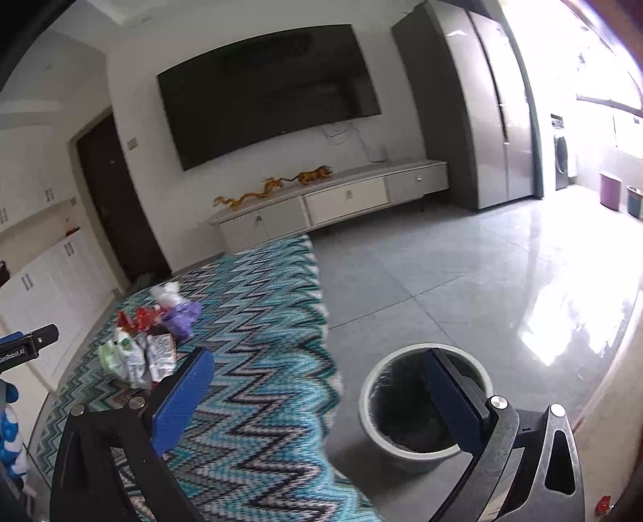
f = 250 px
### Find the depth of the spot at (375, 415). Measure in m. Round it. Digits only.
0.45

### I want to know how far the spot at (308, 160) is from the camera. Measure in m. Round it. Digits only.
1.75

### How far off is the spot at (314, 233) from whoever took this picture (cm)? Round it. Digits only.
191

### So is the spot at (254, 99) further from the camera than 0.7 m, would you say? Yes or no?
yes

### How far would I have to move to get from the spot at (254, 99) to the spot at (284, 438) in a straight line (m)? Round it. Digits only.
1.93

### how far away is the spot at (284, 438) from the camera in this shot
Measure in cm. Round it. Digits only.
19

